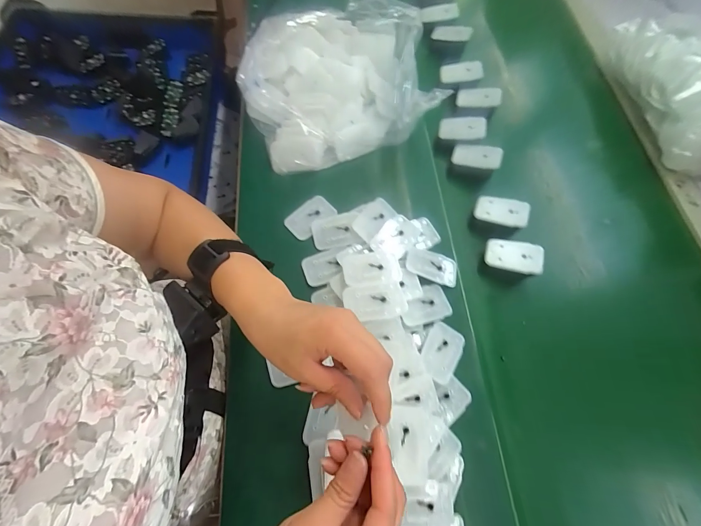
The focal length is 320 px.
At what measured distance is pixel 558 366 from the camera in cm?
67.0

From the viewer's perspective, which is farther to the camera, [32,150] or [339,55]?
[339,55]

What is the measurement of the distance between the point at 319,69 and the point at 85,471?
520 mm

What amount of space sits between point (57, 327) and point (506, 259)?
1.438 feet

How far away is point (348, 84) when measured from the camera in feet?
1.558

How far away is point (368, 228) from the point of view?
434mm

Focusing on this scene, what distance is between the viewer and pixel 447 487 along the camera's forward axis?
31.9 cm

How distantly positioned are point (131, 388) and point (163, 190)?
0.643 feet

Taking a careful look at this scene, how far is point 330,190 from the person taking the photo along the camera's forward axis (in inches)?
19.68

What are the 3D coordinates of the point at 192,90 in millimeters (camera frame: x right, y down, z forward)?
(-348, -379, 699)

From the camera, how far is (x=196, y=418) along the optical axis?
12.93 inches

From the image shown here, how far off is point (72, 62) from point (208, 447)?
0.839 metres

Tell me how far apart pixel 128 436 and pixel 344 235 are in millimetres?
304

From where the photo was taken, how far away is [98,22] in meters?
0.689

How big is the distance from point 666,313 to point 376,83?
2.119 ft

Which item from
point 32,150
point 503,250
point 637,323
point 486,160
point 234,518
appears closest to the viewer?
point 32,150

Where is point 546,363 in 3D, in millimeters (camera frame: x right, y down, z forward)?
(422, 216, 683)

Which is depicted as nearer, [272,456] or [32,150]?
[32,150]

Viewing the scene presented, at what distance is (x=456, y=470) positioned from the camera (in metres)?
0.340

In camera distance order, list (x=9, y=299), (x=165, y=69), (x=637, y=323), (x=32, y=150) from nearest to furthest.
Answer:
(x=9, y=299) → (x=32, y=150) → (x=637, y=323) → (x=165, y=69)

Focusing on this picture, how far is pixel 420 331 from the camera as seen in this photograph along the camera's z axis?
0.390 metres

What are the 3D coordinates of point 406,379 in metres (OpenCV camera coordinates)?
(0.061, 0.128, 0.348)

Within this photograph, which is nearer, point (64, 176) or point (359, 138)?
point (64, 176)
